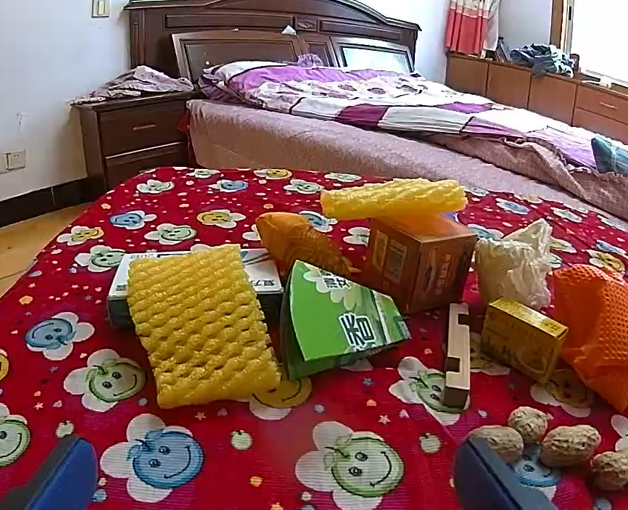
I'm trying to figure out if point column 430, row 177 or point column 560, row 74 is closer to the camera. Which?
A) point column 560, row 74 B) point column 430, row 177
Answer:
B
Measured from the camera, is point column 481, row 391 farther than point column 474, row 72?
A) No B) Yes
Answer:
A
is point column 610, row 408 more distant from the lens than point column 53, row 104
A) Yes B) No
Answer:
B
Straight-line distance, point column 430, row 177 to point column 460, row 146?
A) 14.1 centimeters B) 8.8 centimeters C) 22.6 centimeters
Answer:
C
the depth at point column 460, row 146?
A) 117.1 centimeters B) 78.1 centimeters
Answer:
A
